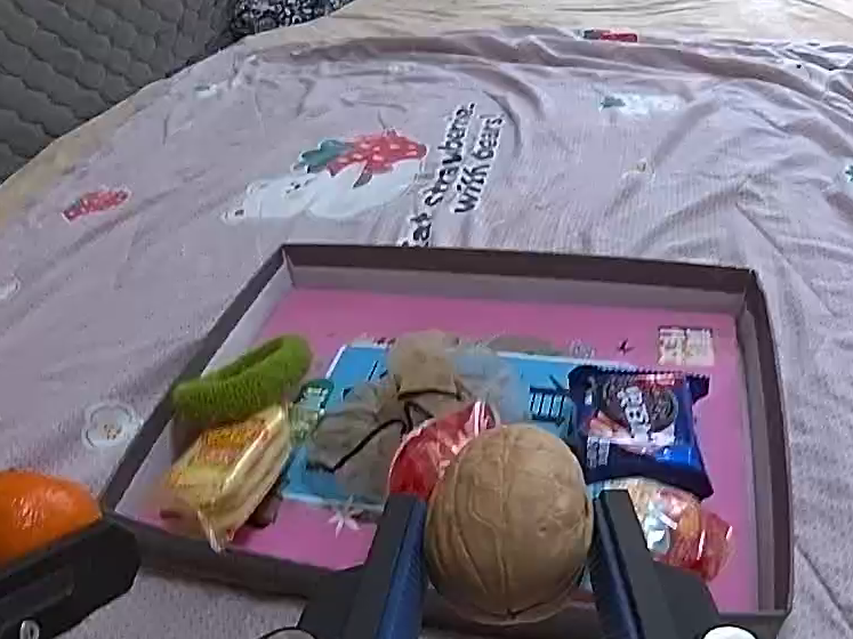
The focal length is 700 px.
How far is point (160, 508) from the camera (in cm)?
27.3
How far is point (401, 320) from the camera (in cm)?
42.1
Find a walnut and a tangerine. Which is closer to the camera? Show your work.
Walnut: at (508, 523), depth ≈ 10.3 cm
Tangerine: at (25, 517), depth ≈ 12.5 cm
Compare the depths: 10.3 < 12.5
Closer to the camera: walnut
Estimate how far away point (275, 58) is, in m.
0.89
